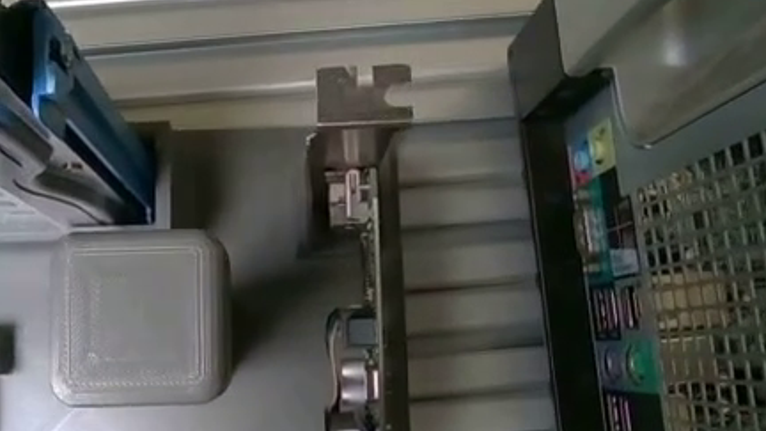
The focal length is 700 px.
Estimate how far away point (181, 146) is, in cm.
26.0
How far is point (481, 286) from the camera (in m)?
0.261
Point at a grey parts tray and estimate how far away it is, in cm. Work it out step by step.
Location: (142, 297)
Opposite edges: (54, 318), (227, 318)
Size in pixels = 227 − 54 = 173 px
Real size ≈ 2.8 cm
Depth = focal length × real size ÷ size in pixels = 700 × 2.8 ÷ 173 = 11.3 cm
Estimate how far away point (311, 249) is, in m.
0.253
